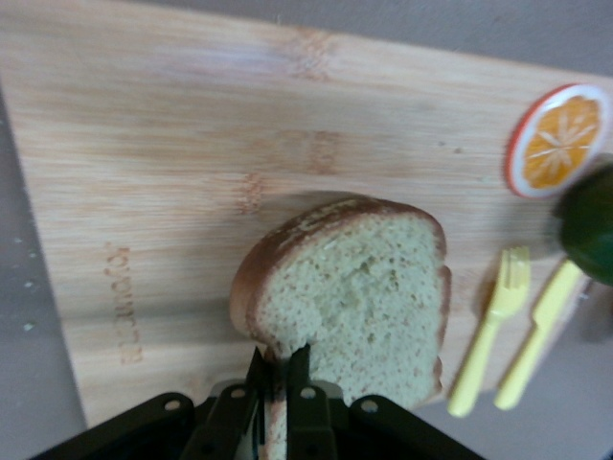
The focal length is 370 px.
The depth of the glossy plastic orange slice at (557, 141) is 18.4 centimeters.
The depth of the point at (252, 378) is 12.9 centimeters.
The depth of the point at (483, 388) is 29.7 centimeters.
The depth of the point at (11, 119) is 12.0 centimeters.
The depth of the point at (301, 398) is 11.5 centimeters.
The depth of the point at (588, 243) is 18.6 centimeters.
